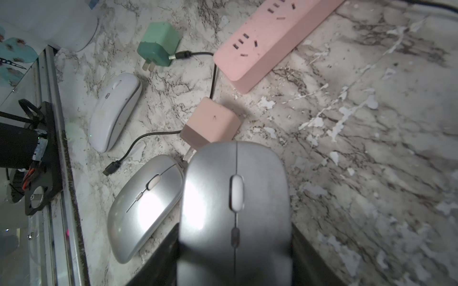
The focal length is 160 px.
Jaw opening for the white mouse at (x=113, y=111)? No need to be exact. Write numbers in words. five centimetres
Please tell me whether the loose pink charger at (x=210, y=124) or the grey mouse at (x=235, y=193) is farther from the camera. the loose pink charger
I want to know how far the loose pink charger at (x=210, y=124) is from the white mouse at (x=113, y=111). No need to be exact. Write numbers in words. fifteen centimetres
distance camera the white mouse at (x=113, y=111)
No need to be exact. Write numbers in words. twenty-one centimetres
